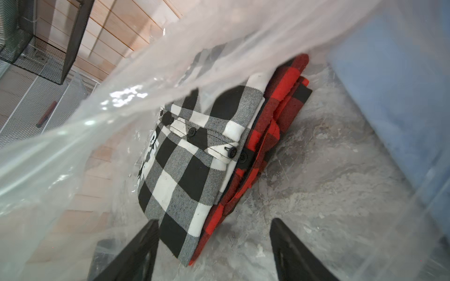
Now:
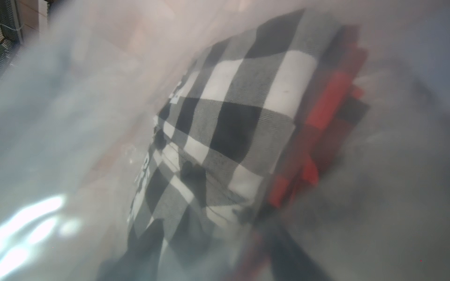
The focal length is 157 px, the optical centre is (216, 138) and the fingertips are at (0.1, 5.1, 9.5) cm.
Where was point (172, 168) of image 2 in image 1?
[180, 134]
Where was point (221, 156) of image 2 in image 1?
[217, 119]
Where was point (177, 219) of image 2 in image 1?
[185, 166]
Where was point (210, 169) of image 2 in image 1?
[210, 128]
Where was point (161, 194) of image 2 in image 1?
[170, 153]
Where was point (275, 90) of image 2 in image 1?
[253, 75]
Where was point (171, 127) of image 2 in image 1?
[178, 107]
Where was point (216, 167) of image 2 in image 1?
[214, 125]
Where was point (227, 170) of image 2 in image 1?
[222, 125]
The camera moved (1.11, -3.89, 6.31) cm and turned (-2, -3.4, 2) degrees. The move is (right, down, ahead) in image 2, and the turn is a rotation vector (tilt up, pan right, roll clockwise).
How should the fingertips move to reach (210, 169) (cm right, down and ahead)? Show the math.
Same point in image 1: (210, 128)
Lens distortion: small, but non-square pixels can throw off triangulation
Depth by eye ≈ 13.5 cm
Right of the camera ≈ -0.5 cm
Down from the camera ≈ 2.4 cm
From the fingertips = (right, down, depth) - fingertips = (-0.5, 2.4, 13.5) - (0.1, 5.1, 9.5) = (-0.6, -2.7, 4.0) cm
Between the fingers? no
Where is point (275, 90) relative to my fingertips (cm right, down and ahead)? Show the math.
Same point in image 1: (253, 75)
Lens distortion: small, but non-square pixels can throw off triangulation
Depth by eye ≈ 11.3 cm
Right of the camera ≈ 4.3 cm
Down from the camera ≈ -3.3 cm
From the fingertips = (right, down, depth) - fingertips = (4.3, -3.3, 11.3) - (0.1, 5.1, 9.5) = (4.2, -8.4, 1.8) cm
Between the fingers? no
